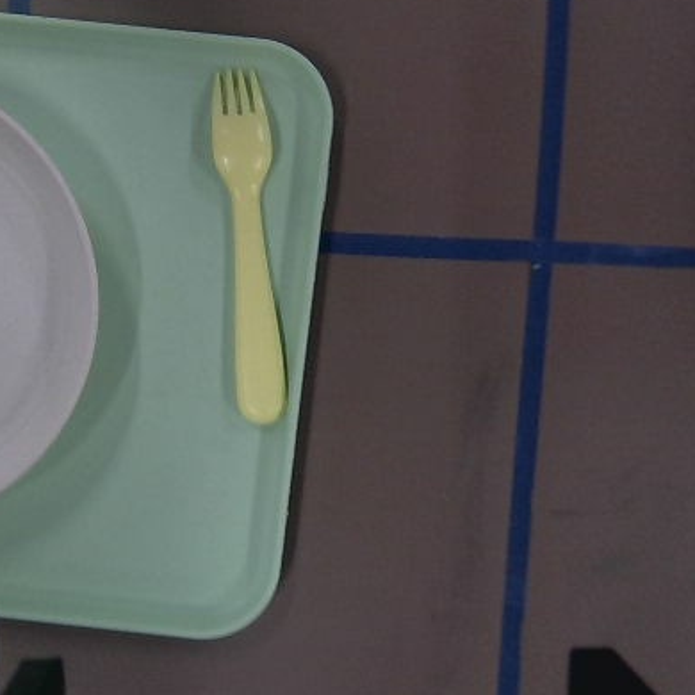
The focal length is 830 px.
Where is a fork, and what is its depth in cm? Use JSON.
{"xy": [239, 122], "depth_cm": 36.6}
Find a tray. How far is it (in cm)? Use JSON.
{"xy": [145, 528], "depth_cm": 37.9}
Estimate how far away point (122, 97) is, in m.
0.37
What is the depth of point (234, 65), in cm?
37.0
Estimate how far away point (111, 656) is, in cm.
38.4
